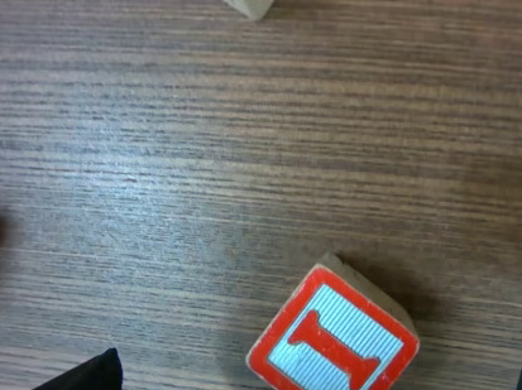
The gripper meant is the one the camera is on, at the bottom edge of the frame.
For the fingers to line up with the small wooden cube at pixel <336, 347>, the hand should shift 0.4 centimeters to the right.
To line the gripper up with the small wooden cube at pixel <336, 347> in its own frame, it must move 0.8 centimeters up.
